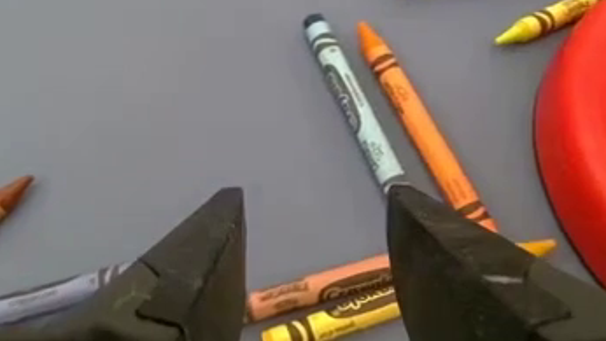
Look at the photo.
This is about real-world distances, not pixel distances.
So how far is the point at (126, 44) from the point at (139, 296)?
16.8 centimetres
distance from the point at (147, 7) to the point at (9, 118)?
I get 6.8 centimetres.
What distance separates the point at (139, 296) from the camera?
About 6.7 centimetres.
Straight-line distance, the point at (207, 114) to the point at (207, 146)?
1.3 centimetres or so.
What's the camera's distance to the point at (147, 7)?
Depth: 22.3 centimetres.
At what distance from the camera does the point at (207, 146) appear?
The point at (207, 146) sits about 19.5 centimetres away.
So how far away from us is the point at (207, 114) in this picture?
Around 20.1 centimetres.
